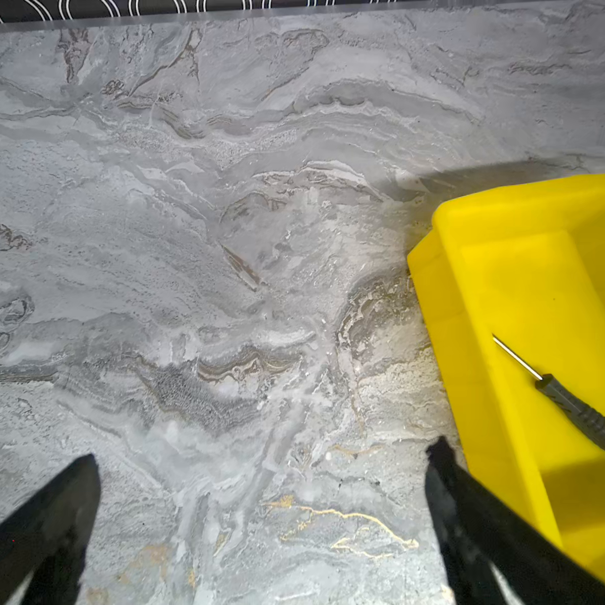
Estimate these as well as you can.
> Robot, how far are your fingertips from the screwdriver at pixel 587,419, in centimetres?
The screwdriver at pixel 587,419 is 30.0 centimetres away.
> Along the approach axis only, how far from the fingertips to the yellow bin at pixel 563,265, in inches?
Estimated 8.9 inches.
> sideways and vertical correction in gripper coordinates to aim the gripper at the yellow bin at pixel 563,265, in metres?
Move 0.273 metres right and 0.033 metres down.
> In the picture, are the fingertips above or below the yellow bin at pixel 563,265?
The fingertips appear below the yellow bin at pixel 563,265 in the picture.
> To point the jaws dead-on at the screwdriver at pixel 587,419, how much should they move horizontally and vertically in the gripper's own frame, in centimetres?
Move 24.7 centimetres right and 11.2 centimetres down.
